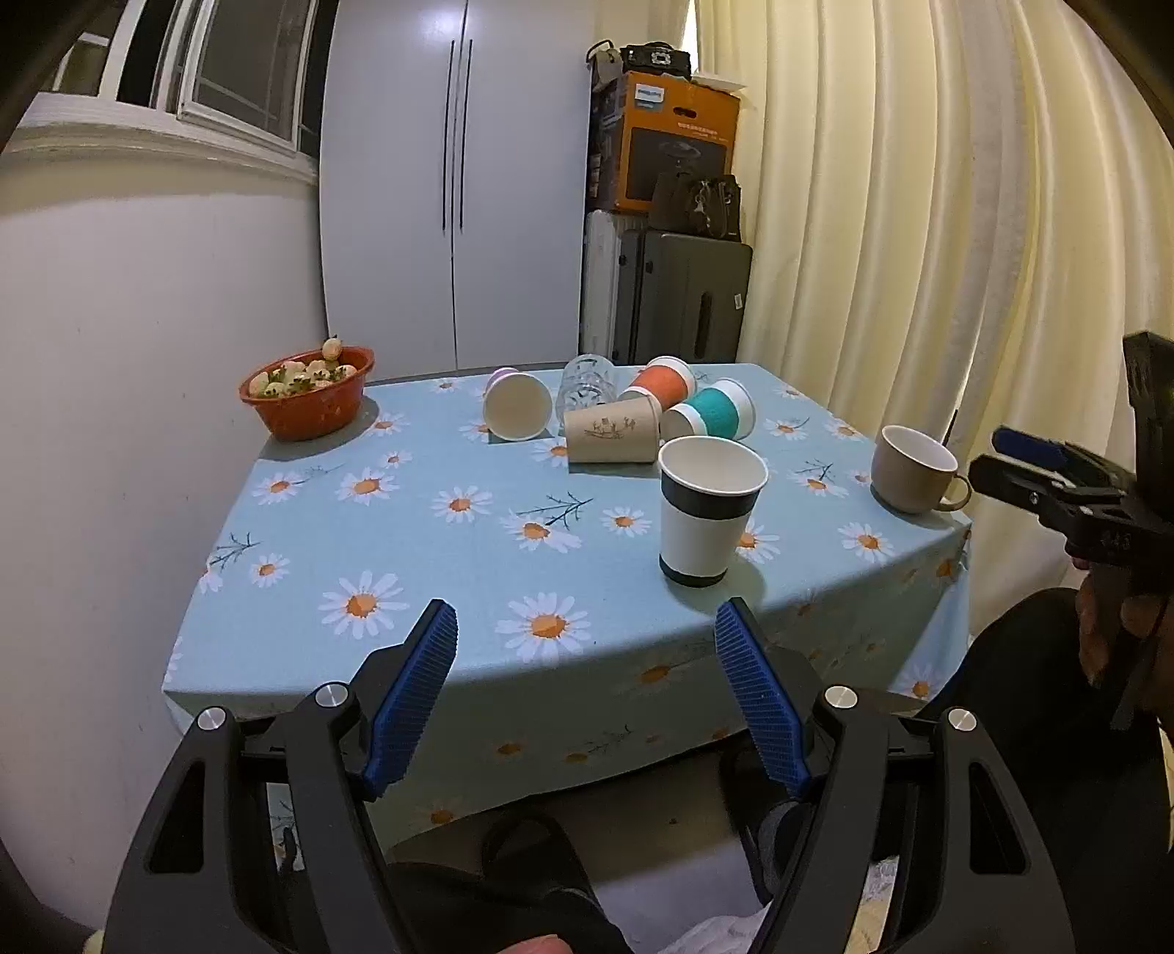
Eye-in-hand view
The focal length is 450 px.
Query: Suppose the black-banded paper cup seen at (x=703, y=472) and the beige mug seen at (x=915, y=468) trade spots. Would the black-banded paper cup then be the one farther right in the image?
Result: yes
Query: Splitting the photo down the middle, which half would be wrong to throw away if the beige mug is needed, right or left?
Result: right
